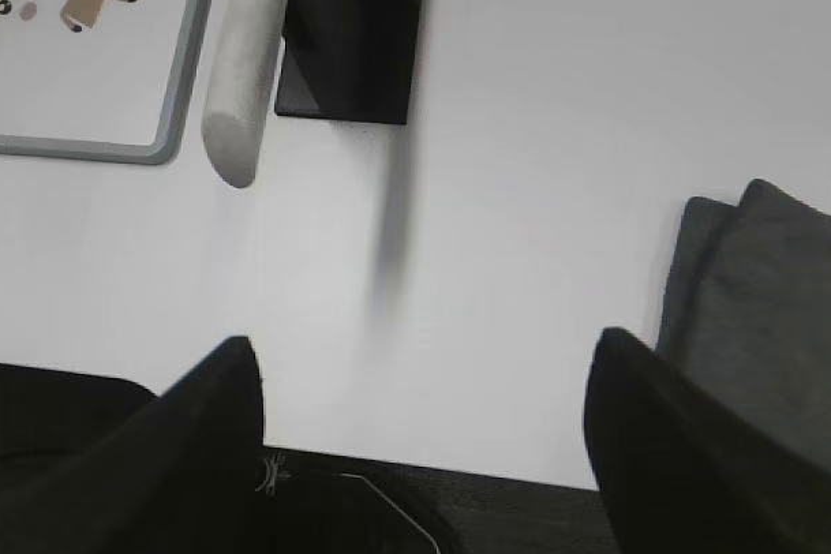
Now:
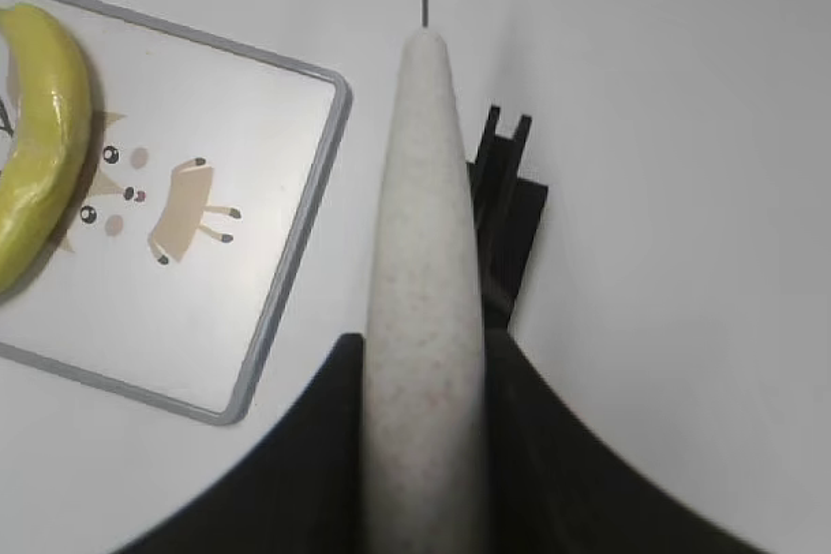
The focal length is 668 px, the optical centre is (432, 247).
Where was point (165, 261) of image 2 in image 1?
[79, 29]
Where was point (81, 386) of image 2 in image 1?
[13, 160]
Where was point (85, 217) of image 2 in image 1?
[1, 10]
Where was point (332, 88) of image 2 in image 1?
out of view
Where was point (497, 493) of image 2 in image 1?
on the gripper
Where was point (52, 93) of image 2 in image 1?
out of view
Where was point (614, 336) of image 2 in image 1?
[525, 4]
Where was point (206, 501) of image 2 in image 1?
on the gripper
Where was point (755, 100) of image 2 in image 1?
out of view
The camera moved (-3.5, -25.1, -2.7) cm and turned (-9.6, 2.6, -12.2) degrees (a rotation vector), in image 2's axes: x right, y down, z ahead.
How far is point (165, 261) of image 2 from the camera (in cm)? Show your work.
In image 1: (79, 29)
Lens distortion: small
Without the rotation = (79, 29) rotated by (9.6, -2.6, 12.2) degrees = (81, -194)
Disparity in y = -194 − 261 = -455 px
Pixels from centre = -194 − 247 = -441 px
Depth = (focal length × move down − pixels from centre × move ahead) ÷ disparity = (668 × (-25.1) − (-441) × (-2.7)) ÷ (-455) = (-16766.8 − 1190.7) ÷ (-455) = -17957.5 ÷ (-455) = 39.5 cm
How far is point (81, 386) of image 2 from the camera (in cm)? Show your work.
In image 1: (13, 160)
Lens distortion: small
Without the rotation = (13, 160) rotated by (9.6, -2.6, 12.2) degrees = (-10, -60)
Disparity in y = -60 − 386 = -446 px
Pixels from centre = -60 − 247 = -307 px
Depth = (focal length × move down − pixels from centre × move ahead) ÷ disparity = (668 × (-25.1) − (-307) × (-2.7)) ÷ (-446) = (-16766.8 − 828.9) ÷ (-446) = -17595.7 ÷ (-446) = 39.5 cm
